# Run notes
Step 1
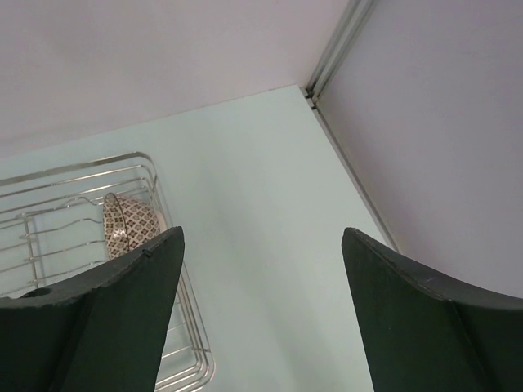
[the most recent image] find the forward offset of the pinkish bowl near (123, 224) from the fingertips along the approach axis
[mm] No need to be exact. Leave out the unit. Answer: 149
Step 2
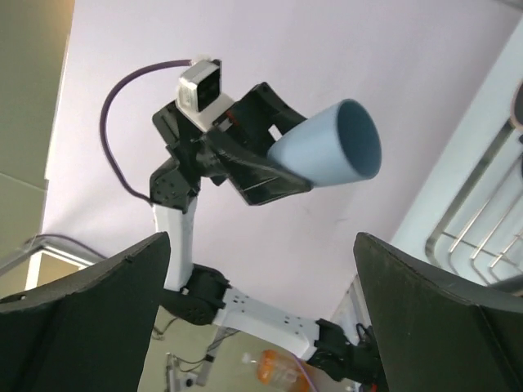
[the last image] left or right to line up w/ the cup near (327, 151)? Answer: right
